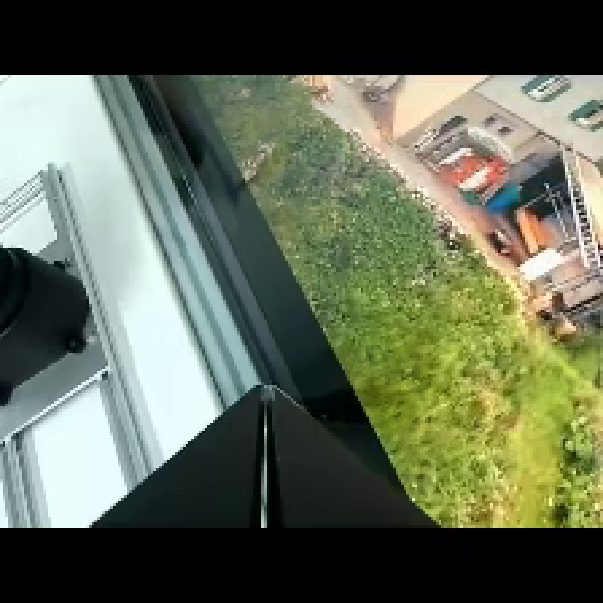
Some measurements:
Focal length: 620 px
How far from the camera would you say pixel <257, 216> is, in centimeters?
About 60.4 centimeters.
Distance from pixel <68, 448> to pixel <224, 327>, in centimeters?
About 20.1 centimeters.
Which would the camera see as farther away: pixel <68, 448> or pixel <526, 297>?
Pixel <68, 448>.
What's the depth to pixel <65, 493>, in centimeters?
About 59.3 centimeters.
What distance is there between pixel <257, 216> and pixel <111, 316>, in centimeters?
About 18.9 centimeters.
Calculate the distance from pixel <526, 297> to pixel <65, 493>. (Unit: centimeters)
About 44.4 centimeters.
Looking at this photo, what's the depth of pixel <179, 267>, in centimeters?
About 63.2 centimeters.
